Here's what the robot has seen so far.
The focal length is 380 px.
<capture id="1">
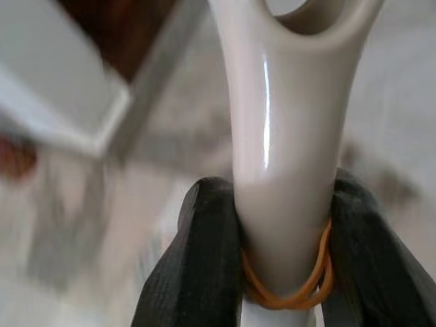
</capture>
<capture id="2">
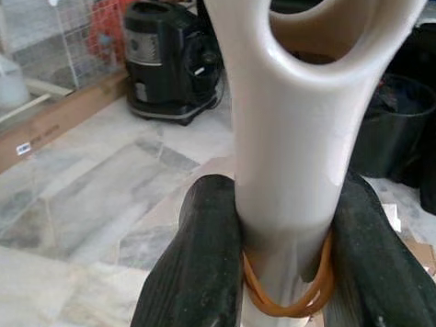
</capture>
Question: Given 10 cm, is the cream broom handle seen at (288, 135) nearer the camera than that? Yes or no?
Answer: Yes

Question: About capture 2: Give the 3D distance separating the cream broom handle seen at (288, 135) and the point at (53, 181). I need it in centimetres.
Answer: ~130.0 cm

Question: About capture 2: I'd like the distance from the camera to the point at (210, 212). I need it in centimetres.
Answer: ~7.3 cm

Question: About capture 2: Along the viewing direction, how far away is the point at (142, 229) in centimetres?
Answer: ~107.5 cm

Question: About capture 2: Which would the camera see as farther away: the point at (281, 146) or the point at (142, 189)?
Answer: The point at (142, 189)

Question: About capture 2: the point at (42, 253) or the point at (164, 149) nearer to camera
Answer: The point at (42, 253)

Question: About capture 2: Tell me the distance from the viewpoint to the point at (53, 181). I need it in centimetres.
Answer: ~124.4 cm

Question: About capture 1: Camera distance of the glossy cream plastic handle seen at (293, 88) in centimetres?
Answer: ~6.1 cm

